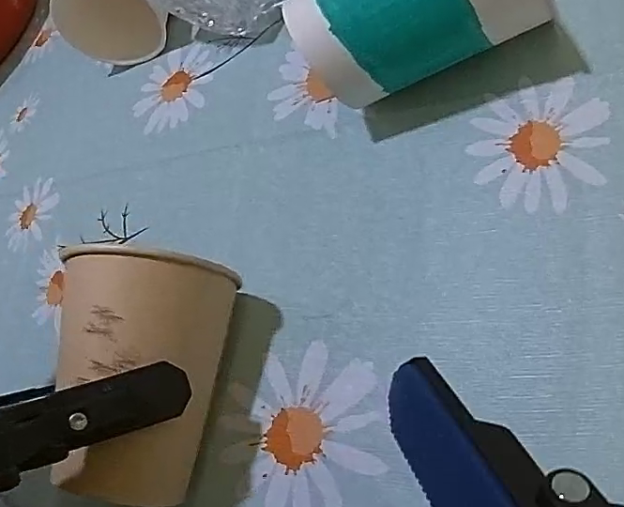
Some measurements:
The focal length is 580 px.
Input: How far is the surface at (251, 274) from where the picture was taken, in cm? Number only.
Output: 23.9
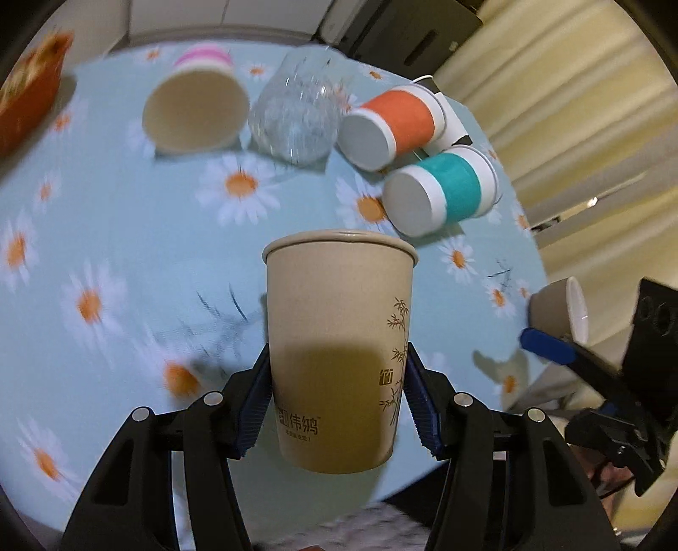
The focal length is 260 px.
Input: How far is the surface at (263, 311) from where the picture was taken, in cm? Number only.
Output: 15.4
